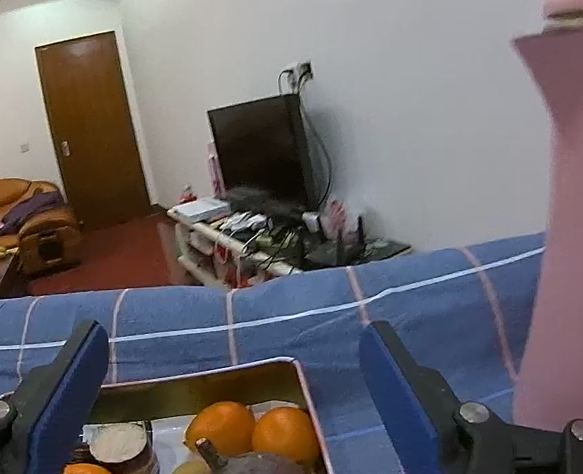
Is the point at x=50, y=212 or the point at x=115, y=242 the nearer one? Use a full sentence.
Looking at the point at x=50, y=212 and the point at x=115, y=242, the camera sits closer to the point at x=50, y=212.

Determine whether the point at x=398, y=290 is located at a distance greater than 0.61 m from the camera. Write 1 for yes and 0 for no.
0

Compute the depth of the point at x=77, y=193 in camera coordinates. Use a full sentence.
From the lens, the point at x=77, y=193 is about 3.95 m away.

how far away is the point at x=303, y=3 from the camera in this shot
Use a full sentence.
The point at x=303, y=3 lies at roughly 1.44 m from the camera.

